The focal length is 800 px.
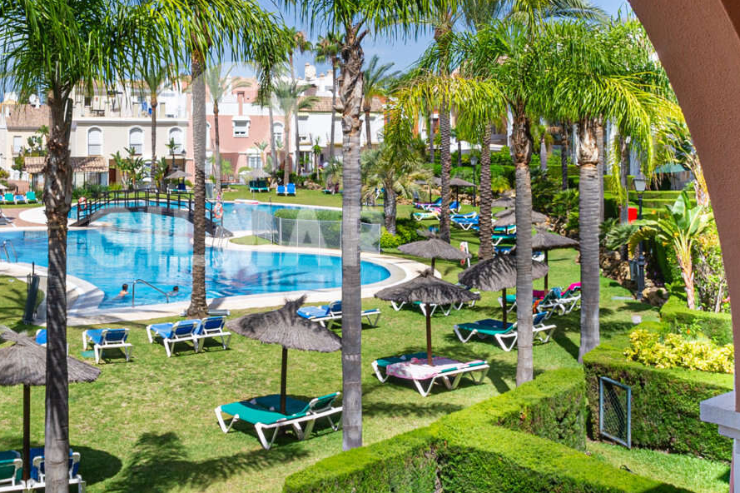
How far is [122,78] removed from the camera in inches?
322

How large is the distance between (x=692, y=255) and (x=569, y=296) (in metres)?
3.01

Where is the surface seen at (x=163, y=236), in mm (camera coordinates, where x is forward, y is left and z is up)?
(35832, 9578, 493)

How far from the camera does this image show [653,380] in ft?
44.1

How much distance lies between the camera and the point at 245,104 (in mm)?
75852

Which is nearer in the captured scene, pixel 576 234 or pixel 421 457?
pixel 421 457

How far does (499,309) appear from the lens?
22900 mm

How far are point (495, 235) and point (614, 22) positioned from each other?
15694 mm

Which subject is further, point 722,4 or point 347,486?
point 347,486

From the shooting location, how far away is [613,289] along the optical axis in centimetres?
2569

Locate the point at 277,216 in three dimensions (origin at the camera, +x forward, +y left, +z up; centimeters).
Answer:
(4133, 499, 168)

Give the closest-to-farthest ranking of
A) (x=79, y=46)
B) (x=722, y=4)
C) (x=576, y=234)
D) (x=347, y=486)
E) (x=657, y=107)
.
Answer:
1. (x=722, y=4)
2. (x=79, y=46)
3. (x=347, y=486)
4. (x=657, y=107)
5. (x=576, y=234)

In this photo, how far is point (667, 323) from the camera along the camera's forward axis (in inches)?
675

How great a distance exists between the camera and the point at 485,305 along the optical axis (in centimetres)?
2311

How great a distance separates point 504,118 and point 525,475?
26.7 ft

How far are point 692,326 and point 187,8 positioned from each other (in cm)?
1231

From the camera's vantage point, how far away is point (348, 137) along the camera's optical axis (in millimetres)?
10715

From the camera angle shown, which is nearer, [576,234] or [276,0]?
[276,0]

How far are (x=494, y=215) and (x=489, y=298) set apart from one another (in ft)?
50.3

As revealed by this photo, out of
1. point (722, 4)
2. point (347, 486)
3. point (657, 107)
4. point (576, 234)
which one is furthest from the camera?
point (576, 234)

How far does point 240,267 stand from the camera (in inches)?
1130

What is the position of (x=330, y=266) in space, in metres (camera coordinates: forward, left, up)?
(29.00, 1.58, -0.63)

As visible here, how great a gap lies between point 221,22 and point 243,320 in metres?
5.09
